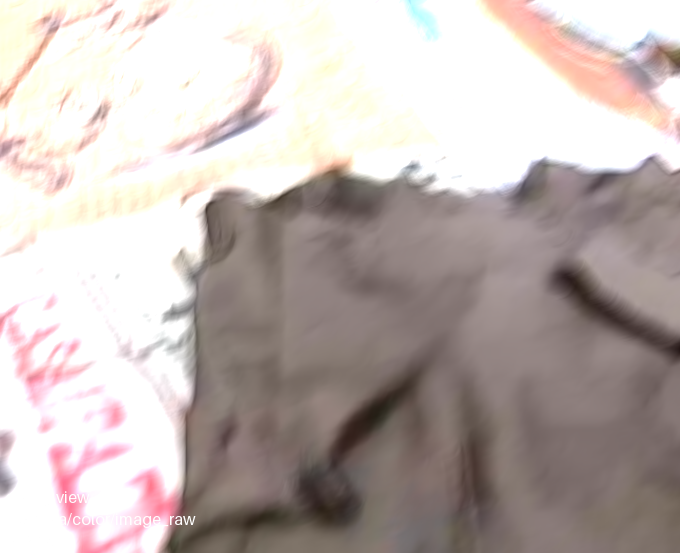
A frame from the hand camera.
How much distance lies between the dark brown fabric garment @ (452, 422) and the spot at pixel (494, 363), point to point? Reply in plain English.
The estimated distance from the spot at pixel (494, 363) to the dark brown fabric garment @ (452, 422) is 2.9 centimetres.
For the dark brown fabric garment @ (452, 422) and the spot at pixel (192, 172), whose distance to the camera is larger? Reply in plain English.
Looking at the dark brown fabric garment @ (452, 422) and the spot at pixel (192, 172), the one further back is the spot at pixel (192, 172).
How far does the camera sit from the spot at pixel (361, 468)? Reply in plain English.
Seen from the camera, the spot at pixel (361, 468) lies at a depth of 20.1 centimetres.
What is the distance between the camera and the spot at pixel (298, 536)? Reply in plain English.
Along the camera's viewing axis, the spot at pixel (298, 536) is 17.8 centimetres out.
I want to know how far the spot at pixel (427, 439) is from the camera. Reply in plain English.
The z-distance from the camera to the spot at pixel (427, 439) is 20.6 centimetres.
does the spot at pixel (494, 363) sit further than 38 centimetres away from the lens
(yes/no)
no
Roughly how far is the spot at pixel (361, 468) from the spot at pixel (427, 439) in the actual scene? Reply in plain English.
The spot at pixel (427, 439) lies at a distance from the spot at pixel (361, 468) of about 2.4 centimetres.
